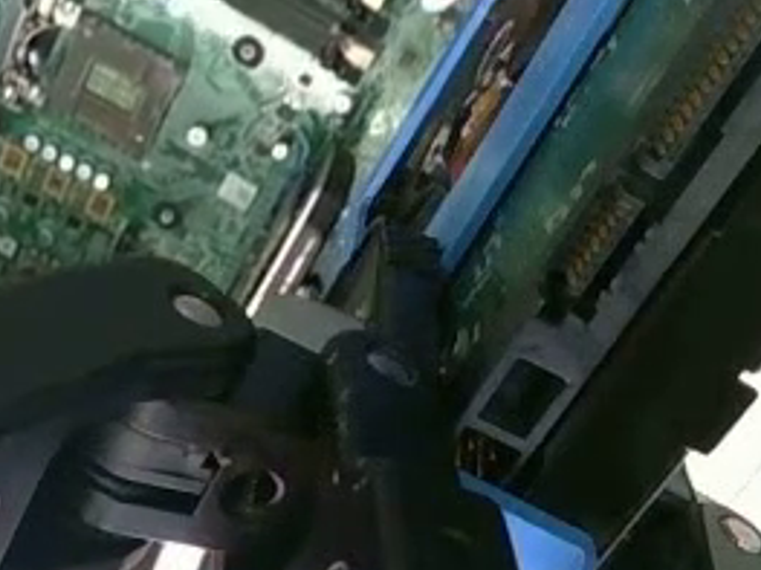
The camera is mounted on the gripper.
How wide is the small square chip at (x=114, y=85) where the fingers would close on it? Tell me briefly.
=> Best guess: 41 millimeters.
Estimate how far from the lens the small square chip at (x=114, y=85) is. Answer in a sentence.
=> That's 426 millimeters.
